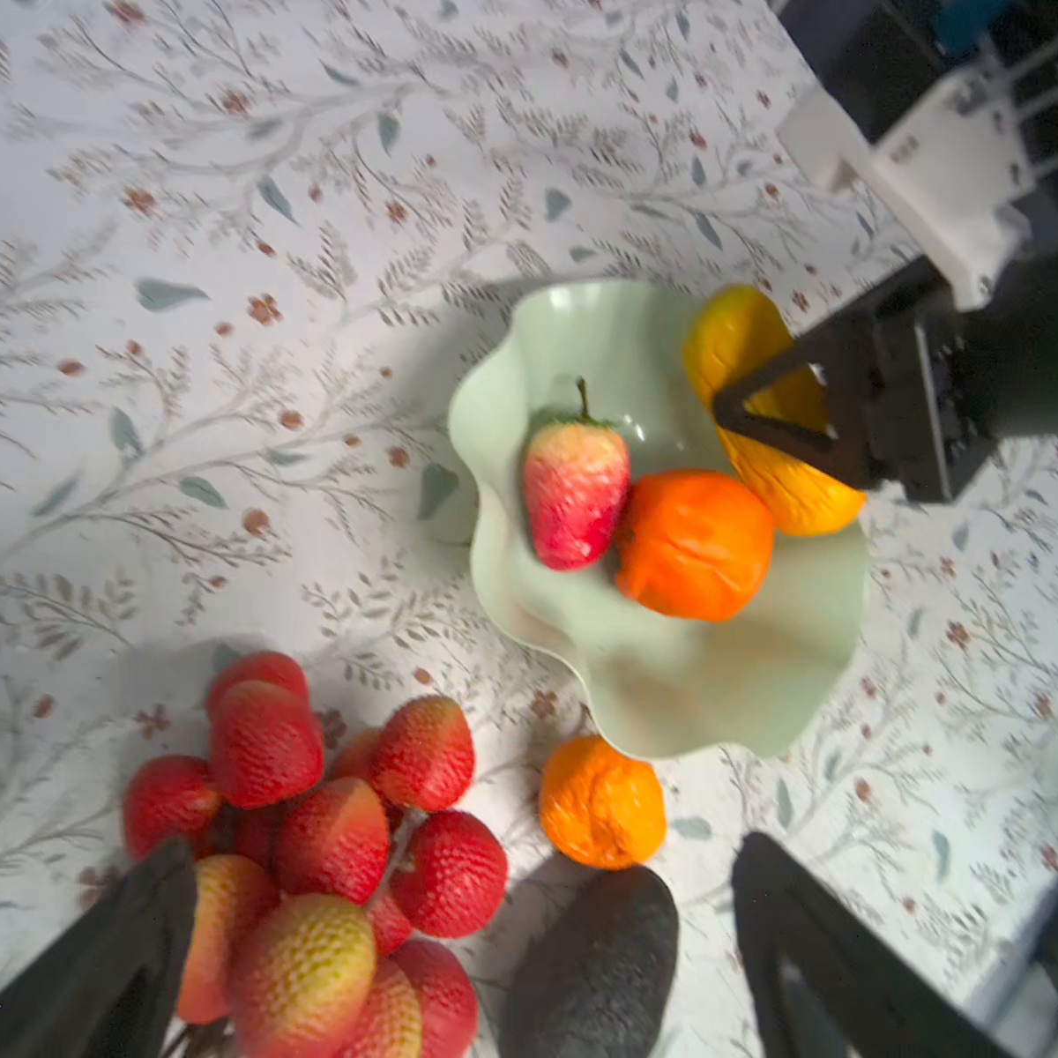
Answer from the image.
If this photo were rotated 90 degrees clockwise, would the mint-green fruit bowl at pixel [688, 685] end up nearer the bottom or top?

bottom

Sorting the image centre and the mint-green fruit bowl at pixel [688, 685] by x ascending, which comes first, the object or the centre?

the centre

